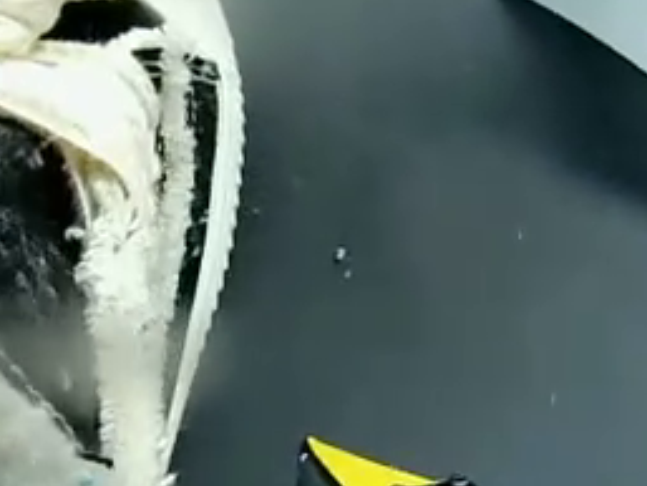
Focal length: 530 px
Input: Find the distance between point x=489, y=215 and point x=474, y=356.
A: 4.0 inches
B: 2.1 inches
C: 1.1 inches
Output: B: 2.1 inches
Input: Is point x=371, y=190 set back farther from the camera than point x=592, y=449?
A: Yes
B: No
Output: B: No
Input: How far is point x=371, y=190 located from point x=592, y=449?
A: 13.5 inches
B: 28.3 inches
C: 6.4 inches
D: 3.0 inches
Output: C: 6.4 inches
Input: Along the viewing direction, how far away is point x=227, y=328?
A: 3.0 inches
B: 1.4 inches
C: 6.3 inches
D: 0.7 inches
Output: C: 6.3 inches
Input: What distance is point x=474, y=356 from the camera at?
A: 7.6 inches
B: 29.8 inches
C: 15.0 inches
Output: A: 7.6 inches
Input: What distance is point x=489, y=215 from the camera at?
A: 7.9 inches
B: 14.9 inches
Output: A: 7.9 inches
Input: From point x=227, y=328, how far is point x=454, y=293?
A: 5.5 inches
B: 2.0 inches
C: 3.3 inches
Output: C: 3.3 inches
